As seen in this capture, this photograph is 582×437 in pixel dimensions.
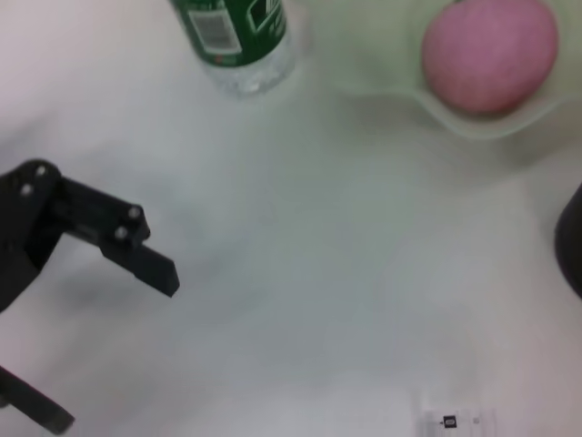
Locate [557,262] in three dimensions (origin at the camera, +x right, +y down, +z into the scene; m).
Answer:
(0.125, 0.020, 0.266)

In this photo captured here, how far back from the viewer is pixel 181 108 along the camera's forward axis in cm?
34.3

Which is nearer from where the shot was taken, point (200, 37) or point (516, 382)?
point (516, 382)

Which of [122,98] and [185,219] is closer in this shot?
[185,219]

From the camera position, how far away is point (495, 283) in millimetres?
268

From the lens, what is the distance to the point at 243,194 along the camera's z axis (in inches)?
12.23

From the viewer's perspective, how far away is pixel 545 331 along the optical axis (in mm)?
255

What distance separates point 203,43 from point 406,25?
12.5cm

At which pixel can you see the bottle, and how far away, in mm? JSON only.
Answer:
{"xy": [232, 37], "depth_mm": 293}

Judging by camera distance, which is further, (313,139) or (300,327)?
(313,139)

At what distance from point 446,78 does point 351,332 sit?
5.37 inches

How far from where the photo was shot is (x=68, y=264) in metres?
0.310

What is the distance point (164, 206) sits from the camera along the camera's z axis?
1.036 ft

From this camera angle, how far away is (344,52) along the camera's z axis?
29.6 centimetres

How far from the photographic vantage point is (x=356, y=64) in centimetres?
29.6

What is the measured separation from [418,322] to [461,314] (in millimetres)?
20

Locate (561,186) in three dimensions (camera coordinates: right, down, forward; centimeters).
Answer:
(13.4, -1.7, 28.3)

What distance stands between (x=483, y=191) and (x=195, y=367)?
0.172 metres
